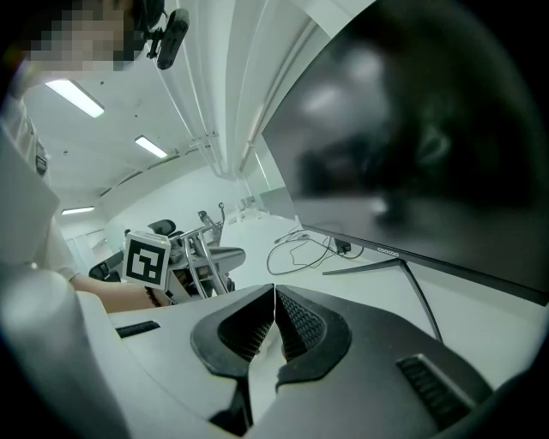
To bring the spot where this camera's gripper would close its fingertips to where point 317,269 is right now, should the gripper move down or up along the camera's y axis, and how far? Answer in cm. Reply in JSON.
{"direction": "down", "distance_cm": 10.3}

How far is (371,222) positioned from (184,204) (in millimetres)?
4384

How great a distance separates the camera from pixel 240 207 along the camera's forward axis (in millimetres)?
3171

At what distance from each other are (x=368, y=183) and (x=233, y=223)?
5.848ft

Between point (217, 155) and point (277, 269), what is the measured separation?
9.055 ft

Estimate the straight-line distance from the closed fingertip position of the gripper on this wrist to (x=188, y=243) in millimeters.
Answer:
166

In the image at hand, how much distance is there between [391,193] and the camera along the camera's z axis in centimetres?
14.7

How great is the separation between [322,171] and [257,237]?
69.7 centimetres

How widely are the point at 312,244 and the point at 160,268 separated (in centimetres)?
50.4

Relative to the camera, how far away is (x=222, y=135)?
1.77 meters

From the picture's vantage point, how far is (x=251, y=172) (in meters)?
2.51

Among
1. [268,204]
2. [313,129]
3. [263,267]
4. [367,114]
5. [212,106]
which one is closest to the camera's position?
[367,114]

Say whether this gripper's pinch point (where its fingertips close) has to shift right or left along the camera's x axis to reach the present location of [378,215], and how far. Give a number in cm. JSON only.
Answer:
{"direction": "right", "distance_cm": 18.1}

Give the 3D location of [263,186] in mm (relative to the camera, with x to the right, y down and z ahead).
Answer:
(-195, -597, 2206)

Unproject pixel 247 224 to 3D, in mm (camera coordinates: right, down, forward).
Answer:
(-300, 38, 1394)

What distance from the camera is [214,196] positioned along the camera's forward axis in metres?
3.73

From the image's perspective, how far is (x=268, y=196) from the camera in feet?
3.82

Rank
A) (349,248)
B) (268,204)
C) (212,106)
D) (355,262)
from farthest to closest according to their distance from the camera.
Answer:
(212,106) → (268,204) → (349,248) → (355,262)

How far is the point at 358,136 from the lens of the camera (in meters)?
0.15

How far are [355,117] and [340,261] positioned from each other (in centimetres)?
37.4

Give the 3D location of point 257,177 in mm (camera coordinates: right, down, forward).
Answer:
(-313, -797, 2281)

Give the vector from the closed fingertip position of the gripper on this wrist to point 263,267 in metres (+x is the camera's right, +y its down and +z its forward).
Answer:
(-0.039, 0.140, 0.413)

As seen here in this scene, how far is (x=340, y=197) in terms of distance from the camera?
0.24m

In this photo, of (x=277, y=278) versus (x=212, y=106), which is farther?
(x=212, y=106)

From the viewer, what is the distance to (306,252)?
497 millimetres

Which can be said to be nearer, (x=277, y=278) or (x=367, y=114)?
(x=367, y=114)
